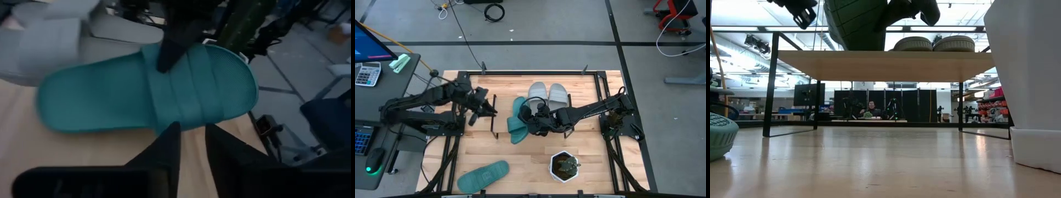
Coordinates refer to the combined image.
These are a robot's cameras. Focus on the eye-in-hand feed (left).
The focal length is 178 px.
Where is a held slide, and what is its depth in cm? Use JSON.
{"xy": [148, 90], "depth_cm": 20.3}
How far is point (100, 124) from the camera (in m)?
0.212
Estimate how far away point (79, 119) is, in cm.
21.0
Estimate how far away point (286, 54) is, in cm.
321.9
